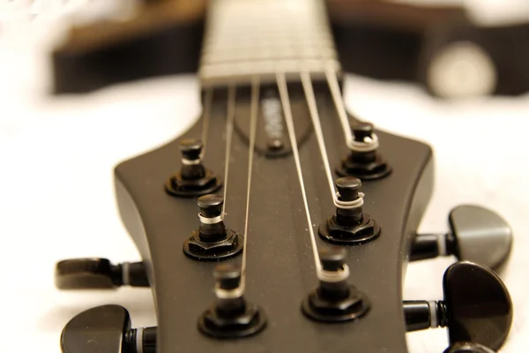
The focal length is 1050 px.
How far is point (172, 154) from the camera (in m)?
0.284
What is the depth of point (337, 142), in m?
0.285
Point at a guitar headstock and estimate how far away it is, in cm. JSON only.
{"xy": [274, 230], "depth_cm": 23.6}
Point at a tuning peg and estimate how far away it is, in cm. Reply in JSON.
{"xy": [468, 238], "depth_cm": 25.1}
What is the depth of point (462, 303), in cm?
21.8
